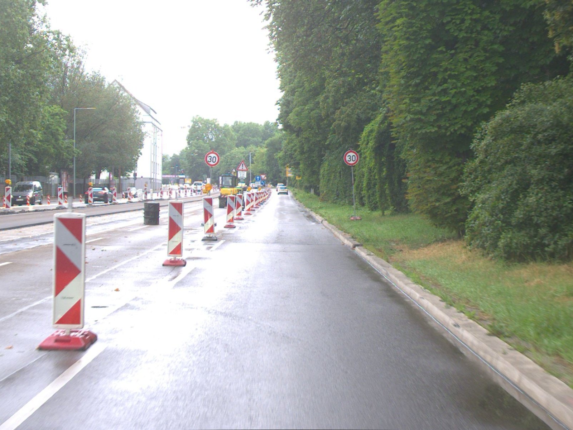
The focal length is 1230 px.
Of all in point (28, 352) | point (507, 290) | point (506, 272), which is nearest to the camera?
point (28, 352)

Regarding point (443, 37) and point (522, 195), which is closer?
point (522, 195)

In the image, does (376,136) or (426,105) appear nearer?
(426,105)

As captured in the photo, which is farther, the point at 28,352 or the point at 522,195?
the point at 522,195

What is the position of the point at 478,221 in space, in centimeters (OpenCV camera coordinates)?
(379, 13, 2420)

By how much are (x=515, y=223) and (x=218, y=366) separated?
1147cm

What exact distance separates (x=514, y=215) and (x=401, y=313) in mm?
6396

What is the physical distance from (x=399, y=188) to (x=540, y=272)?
34160mm

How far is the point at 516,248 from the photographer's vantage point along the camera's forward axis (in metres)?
19.9

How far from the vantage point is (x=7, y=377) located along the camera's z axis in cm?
911

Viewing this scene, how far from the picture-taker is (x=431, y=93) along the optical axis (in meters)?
25.9

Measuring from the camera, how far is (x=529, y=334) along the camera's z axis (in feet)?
37.8

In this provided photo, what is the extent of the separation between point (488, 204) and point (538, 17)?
9313 mm

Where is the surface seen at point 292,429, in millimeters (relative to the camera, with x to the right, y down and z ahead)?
(38, 1261, 7275)

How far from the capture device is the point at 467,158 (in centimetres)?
2572

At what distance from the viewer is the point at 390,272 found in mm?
21726

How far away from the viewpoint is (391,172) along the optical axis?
52.4 m

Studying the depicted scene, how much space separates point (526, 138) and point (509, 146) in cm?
39

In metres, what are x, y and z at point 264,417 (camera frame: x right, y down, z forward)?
(-0.14, 1.27, 7.80)

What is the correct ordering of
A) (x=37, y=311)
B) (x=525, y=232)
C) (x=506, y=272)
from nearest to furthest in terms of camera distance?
1. (x=37, y=311)
2. (x=506, y=272)
3. (x=525, y=232)

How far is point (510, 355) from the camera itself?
1022cm

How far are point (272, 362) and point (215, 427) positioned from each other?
2790 millimetres

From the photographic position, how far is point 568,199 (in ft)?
64.6
